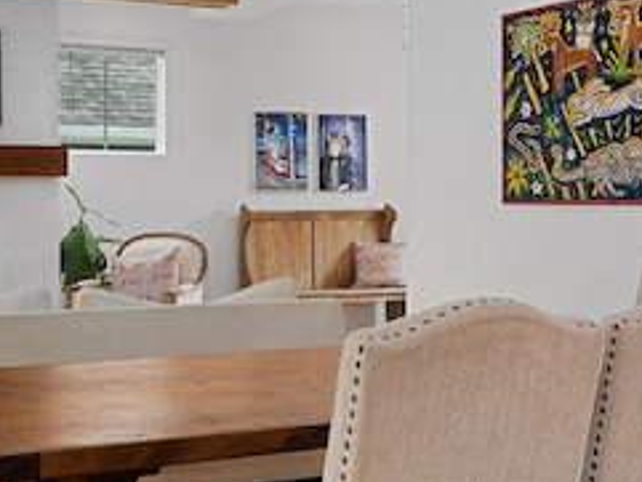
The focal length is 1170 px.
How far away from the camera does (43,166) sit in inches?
288

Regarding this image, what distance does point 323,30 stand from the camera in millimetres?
8922

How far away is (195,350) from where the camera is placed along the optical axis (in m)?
3.77

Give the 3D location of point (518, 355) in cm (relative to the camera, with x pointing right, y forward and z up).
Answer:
(27, 166, -16)

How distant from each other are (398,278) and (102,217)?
2249mm

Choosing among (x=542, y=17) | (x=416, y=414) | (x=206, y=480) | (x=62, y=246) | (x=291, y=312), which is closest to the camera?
(x=416, y=414)

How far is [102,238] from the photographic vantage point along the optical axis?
8.13m

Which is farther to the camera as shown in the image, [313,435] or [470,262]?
[470,262]

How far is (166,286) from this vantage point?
24.9 ft

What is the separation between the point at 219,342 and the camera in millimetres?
3827

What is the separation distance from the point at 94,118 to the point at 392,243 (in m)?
2.42

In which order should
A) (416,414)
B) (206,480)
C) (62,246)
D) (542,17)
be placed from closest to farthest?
1. (416,414)
2. (206,480)
3. (542,17)
4. (62,246)

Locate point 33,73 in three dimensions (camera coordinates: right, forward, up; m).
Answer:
(-1.85, 7.36, 1.08)

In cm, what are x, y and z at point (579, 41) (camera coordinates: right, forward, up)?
(106, 489, 83)

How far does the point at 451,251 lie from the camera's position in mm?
5633

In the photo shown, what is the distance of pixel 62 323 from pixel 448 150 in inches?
104

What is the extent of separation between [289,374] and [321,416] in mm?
546

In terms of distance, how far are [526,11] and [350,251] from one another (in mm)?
3891

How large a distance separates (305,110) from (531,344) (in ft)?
23.9

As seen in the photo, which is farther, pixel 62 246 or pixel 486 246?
pixel 62 246

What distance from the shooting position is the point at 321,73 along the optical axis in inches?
351

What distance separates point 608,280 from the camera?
15.8 ft
